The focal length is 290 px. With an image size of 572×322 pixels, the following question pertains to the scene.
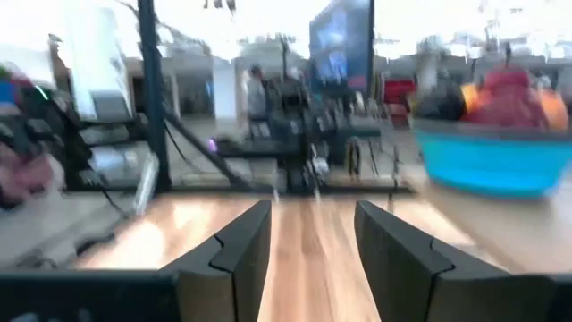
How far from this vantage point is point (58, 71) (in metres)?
4.044

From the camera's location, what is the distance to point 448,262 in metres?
0.062

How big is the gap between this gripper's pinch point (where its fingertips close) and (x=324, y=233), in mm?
479

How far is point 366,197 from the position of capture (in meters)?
0.771

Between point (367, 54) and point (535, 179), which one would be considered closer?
point (535, 179)

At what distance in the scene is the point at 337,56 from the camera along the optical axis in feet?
3.938

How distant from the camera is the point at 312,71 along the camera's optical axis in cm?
152.0

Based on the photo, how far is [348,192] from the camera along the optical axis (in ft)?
2.541

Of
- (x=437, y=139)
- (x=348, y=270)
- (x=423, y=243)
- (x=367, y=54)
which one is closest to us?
(x=423, y=243)

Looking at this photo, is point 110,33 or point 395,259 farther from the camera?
point 110,33

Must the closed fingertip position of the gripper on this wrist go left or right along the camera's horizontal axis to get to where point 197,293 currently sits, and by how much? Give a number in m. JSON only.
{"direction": "left", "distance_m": 0.023}

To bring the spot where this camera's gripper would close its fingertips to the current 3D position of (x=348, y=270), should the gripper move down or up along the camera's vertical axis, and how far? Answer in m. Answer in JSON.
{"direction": "down", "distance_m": 0.148}

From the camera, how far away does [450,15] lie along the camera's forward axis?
14.530ft

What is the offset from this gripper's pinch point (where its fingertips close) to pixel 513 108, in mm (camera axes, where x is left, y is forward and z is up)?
(-220, 183, 73)

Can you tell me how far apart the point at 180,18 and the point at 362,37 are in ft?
13.969

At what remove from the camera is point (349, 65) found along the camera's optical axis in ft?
3.585

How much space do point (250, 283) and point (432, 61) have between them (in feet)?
17.762

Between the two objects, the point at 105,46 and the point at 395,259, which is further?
the point at 105,46

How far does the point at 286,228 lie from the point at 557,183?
0.418m

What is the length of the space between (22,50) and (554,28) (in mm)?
7157

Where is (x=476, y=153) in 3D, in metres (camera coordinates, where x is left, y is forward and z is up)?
(-0.204, 0.309, 0.009)

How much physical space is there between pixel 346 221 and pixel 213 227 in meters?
0.278

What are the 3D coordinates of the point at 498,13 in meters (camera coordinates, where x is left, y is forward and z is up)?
(-3.081, 4.181, 2.149)

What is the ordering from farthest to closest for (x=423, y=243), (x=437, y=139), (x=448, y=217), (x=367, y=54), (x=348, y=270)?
(x=367, y=54) → (x=348, y=270) → (x=437, y=139) → (x=448, y=217) → (x=423, y=243)

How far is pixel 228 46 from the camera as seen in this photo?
4.487m

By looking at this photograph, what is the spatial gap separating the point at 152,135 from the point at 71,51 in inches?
149.19

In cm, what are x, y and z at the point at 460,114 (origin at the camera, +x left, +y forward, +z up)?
(-21.2, 35.1, 5.8)
